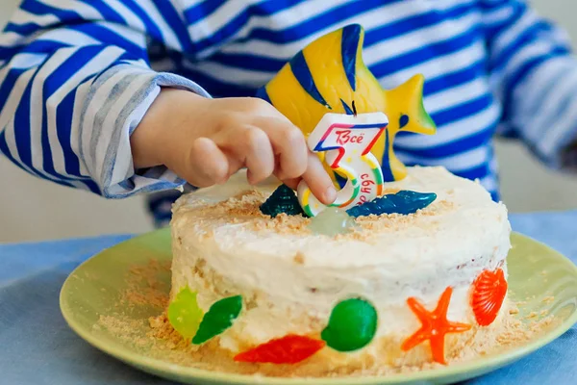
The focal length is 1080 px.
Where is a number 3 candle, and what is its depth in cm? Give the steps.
Location: (347, 158)
Edges: (334, 205), (360, 114)
Apparent size = √((360 - 334)² + (205 - 114)²) = 95 px
Physical size ≈ 5.2 cm
Depth = focal length × physical size / apparent size = 1080 × 5.2 / 95 = 59.1 cm
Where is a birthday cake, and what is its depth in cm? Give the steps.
Location: (342, 250)
Edges: (195, 348), (443, 169)
Apparent size = √((443 - 195)² + (348 - 169)²) = 306 px
Physical size ≈ 15.9 cm
Depth = focal length × physical size / apparent size = 1080 × 15.9 / 306 = 56.1 cm
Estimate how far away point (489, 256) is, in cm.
57.2
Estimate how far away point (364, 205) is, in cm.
60.3
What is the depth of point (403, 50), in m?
0.82
